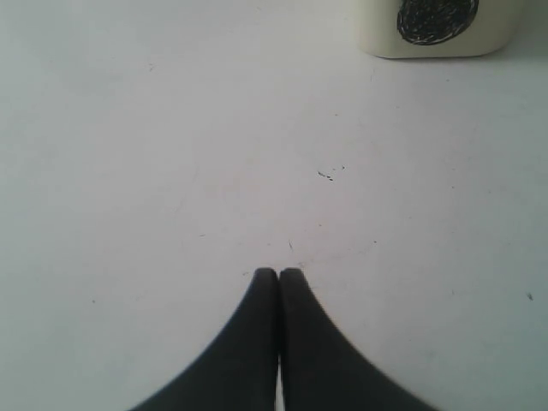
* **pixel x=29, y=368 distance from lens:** 239 mm.
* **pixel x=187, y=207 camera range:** 313 mm.
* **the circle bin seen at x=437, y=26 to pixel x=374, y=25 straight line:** 55 mm.
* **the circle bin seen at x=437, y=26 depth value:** 383 mm.
